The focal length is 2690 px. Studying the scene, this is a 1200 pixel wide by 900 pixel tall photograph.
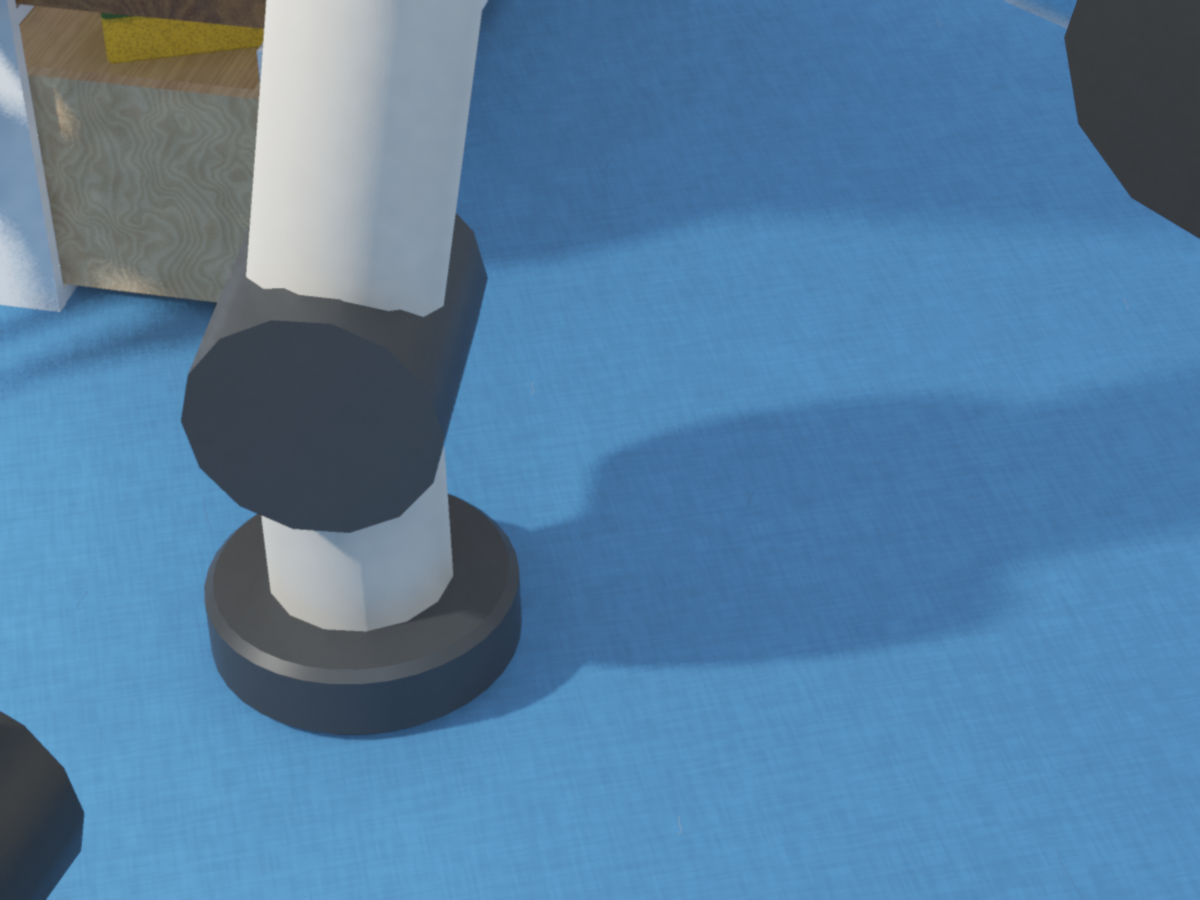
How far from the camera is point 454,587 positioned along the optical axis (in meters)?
1.094

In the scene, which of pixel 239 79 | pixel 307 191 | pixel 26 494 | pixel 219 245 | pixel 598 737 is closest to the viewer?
pixel 307 191

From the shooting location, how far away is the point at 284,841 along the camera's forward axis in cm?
103.0

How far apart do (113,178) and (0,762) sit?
46.8 cm

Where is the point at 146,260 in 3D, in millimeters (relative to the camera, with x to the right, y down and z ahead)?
(-220, -92, 1307)

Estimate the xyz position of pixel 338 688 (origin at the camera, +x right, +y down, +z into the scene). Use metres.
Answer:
(-0.103, 0.094, 1.056)

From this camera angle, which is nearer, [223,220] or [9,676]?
[9,676]

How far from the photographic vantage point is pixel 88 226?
4.273ft

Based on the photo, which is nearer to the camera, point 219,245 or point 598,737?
point 598,737

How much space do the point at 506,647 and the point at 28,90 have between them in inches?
14.65

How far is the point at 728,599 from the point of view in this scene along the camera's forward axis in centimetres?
113.8

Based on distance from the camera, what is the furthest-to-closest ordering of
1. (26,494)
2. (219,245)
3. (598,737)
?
(219,245) > (26,494) > (598,737)

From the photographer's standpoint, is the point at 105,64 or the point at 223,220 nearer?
the point at 223,220

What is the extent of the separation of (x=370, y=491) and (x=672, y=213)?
1.368 feet

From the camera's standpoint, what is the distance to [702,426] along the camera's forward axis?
123.6 cm

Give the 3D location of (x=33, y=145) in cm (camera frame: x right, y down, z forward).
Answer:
(-26.7, -14.3, 126.6)

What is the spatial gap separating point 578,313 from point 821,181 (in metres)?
0.173

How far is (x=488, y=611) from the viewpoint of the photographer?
1.082 meters

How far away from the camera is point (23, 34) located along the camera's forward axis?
5.011 ft

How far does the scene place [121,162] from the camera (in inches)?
50.18

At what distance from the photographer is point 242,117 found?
1.243 metres

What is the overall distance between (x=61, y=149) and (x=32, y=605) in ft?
0.816

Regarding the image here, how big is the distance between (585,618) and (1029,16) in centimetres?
57.9
